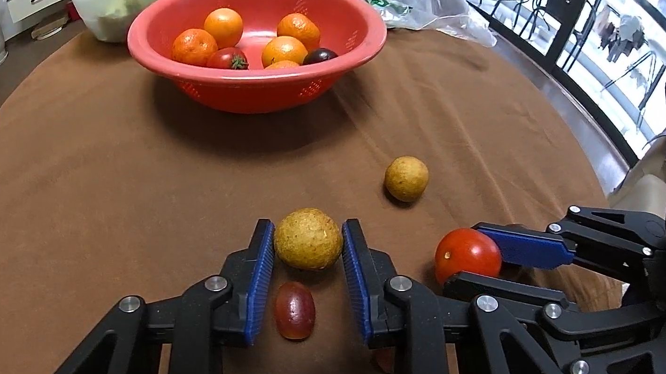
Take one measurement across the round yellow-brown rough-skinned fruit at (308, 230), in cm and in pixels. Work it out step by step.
Real size: about 2.5 cm
Edges: (308, 207), (308, 270)
Size in the image = 270 - 207 = 63 px
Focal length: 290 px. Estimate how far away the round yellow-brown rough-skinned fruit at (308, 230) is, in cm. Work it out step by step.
Distance = focal length * real size / size in the image = 290 * 2.5 / 63 = 11.5 cm
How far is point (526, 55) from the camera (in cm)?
164.7
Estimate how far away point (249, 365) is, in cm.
10.3
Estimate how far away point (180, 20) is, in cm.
22.2
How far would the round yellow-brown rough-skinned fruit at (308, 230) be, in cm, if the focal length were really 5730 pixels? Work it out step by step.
Distance = focal length * real size / size in the image = 5730 * 2.5 / 63 = 227.4 cm
